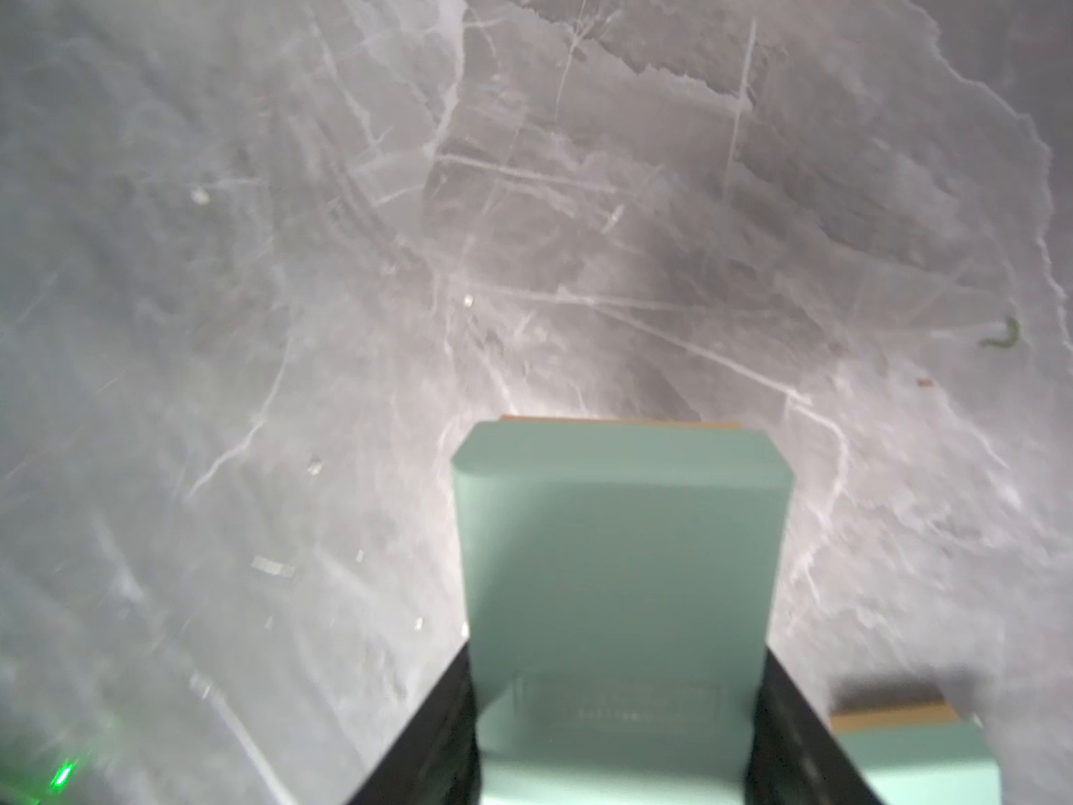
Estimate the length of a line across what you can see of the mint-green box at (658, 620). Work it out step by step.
Physical size ≈ 5.0 cm
Edges: (467, 620), (769, 620)
Size in pixels = 769 − 467 = 302 px
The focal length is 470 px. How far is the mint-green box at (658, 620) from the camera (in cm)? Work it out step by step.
Distance from the camera = focal length × physical size / size in pixels = 470 × 5.0 / 302 = 7.8 cm
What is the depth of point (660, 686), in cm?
8.1
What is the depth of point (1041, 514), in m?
0.171
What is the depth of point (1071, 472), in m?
0.167
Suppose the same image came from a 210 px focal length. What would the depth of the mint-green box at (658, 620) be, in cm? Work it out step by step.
Distance from the camera = focal length × physical size / size in pixels = 210 × 5.0 / 302 = 3.5 cm
